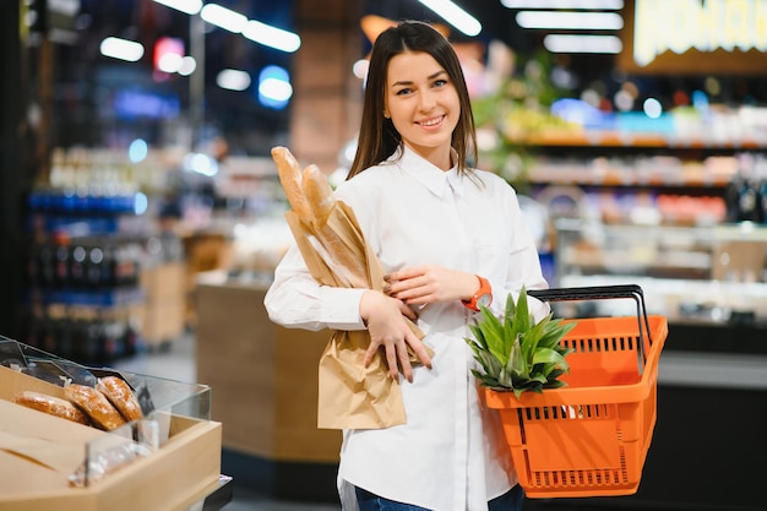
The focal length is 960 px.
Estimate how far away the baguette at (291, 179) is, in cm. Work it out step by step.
Edge pixels: (282, 146), (305, 220)
True size ≈ 15.0 cm
Size in the image = √((305 − 282)² + (220 − 146)²) = 77 px
Distance = focal length × true size ÷ size in the image = 960 × 15.0 ÷ 77 = 187.0 cm
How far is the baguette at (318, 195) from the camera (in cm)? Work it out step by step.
Edge pixels: (306, 166), (324, 224)
True size ≈ 11.5 cm
Size in the image = √((324 − 306)² + (224 − 166)²) = 61 px
Distance = focal length × true size ÷ size in the image = 960 × 11.5 ÷ 61 = 181.0 cm
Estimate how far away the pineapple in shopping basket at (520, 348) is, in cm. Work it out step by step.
Edge pixels: (522, 287), (521, 393)
True size ≈ 19.9 cm
Size in the image = √((522 − 521)² + (393 − 287)²) = 106 px
Distance = focal length × true size ÷ size in the image = 960 × 19.9 ÷ 106 = 180.2 cm
